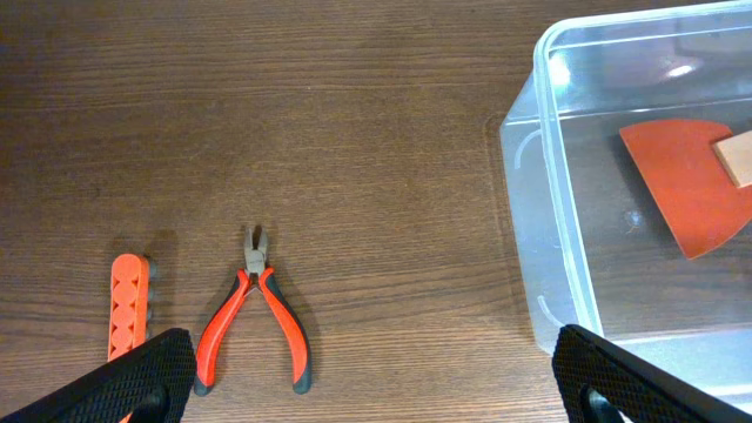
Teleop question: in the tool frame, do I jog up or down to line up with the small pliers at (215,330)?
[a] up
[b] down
[b]
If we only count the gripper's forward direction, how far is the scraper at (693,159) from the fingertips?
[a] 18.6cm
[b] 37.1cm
[a]
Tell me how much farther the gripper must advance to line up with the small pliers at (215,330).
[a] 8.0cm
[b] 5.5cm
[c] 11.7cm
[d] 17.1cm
[c]
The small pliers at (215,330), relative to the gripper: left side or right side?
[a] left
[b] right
[a]
